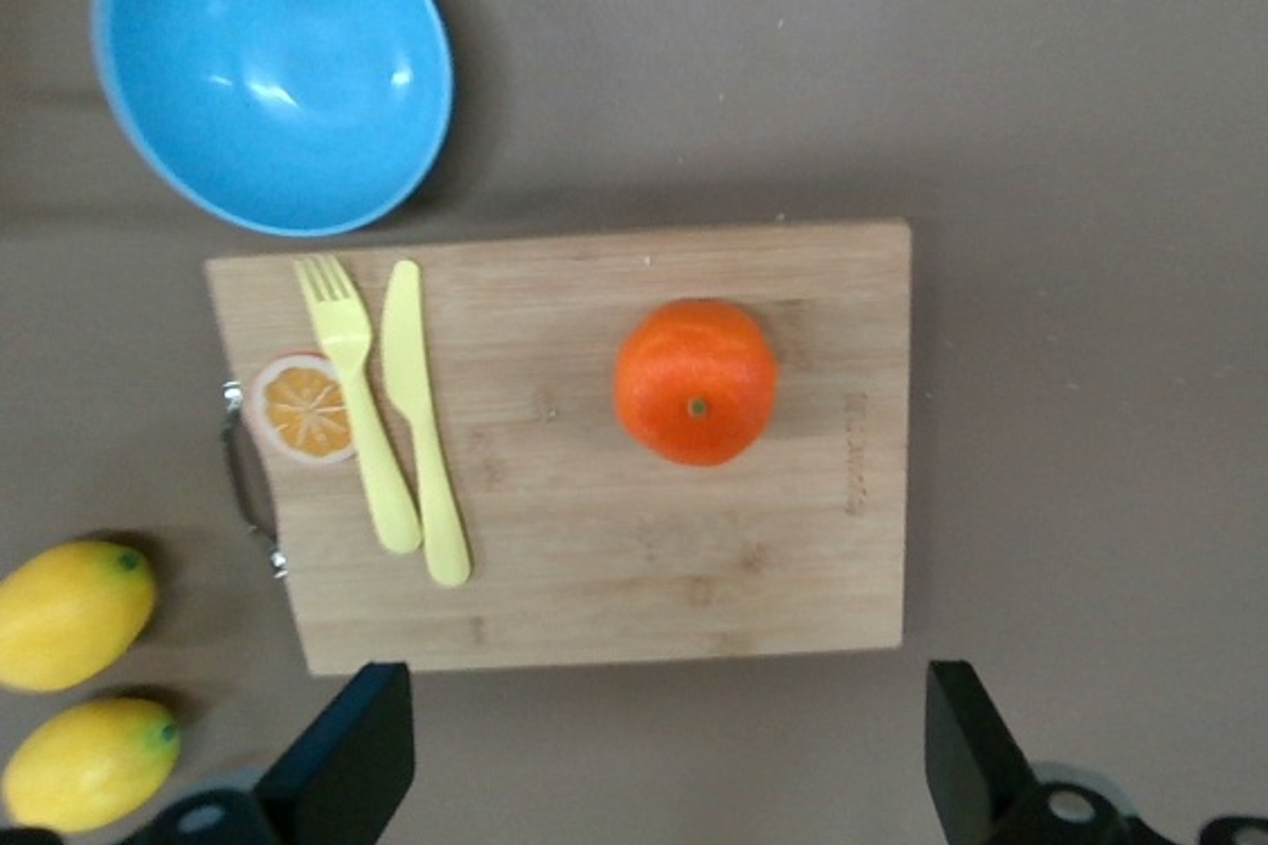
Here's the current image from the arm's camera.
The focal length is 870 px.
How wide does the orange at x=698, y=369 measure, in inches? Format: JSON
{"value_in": 2.7}
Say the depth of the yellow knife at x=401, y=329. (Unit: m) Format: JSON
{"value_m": 0.411}
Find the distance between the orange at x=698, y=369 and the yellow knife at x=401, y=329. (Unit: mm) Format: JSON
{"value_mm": 151}
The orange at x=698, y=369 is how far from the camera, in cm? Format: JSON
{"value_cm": 36.3}
